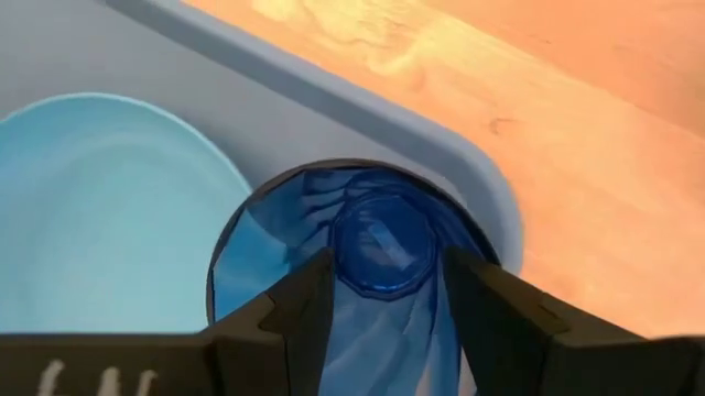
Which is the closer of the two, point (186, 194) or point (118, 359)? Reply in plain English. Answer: Point (118, 359), by the look of it.
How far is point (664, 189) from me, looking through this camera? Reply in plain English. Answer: Somewhere near 184 millimeters.
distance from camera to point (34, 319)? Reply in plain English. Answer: The depth is 246 millimeters.
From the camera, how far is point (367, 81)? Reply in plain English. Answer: It's roughly 209 millimeters from the lens.
